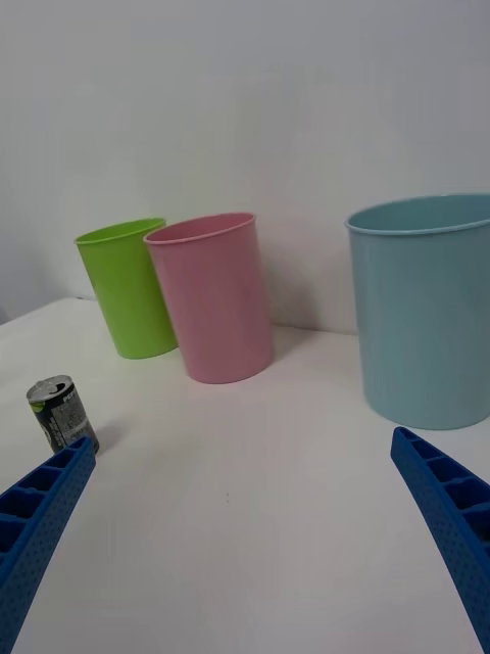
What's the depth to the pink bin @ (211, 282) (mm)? 537 mm.
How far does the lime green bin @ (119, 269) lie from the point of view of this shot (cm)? 66.3 cm.
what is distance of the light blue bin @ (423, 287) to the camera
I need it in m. 0.374 m.
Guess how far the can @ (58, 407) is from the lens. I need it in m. 0.455 m.
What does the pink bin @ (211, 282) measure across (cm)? 14.0 cm.
